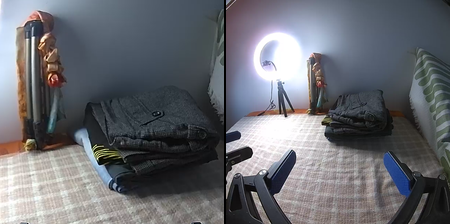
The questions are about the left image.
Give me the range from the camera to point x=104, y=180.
Roughly 38.8 centimetres.

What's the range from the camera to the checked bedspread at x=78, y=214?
Roughly 31.5 centimetres.

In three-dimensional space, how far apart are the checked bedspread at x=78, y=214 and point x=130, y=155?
Roughly 12.7 centimetres.

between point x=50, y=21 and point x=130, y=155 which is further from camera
Point x=50, y=21.

